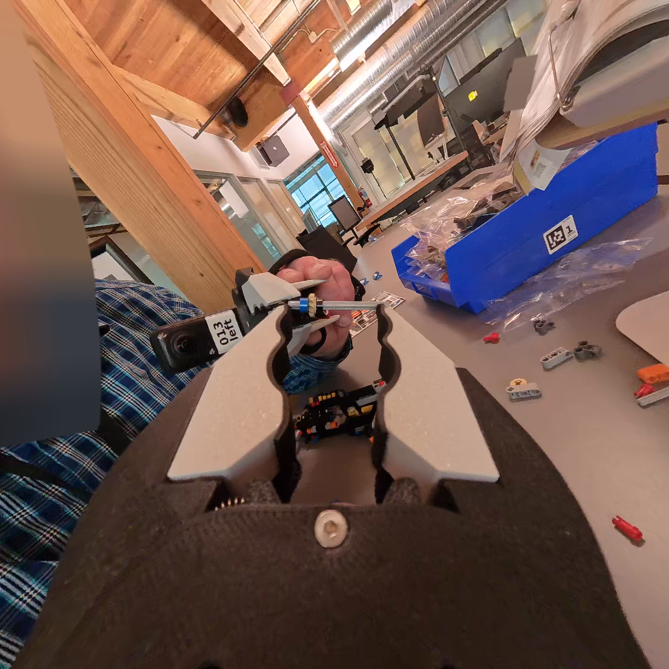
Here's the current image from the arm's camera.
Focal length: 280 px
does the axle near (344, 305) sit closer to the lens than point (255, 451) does No.
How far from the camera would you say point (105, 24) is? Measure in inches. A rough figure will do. 94
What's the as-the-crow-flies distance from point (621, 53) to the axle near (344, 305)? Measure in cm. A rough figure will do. 18
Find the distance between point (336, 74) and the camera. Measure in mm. 4883
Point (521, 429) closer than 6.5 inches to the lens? Yes.
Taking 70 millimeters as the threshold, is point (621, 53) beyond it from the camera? Yes.
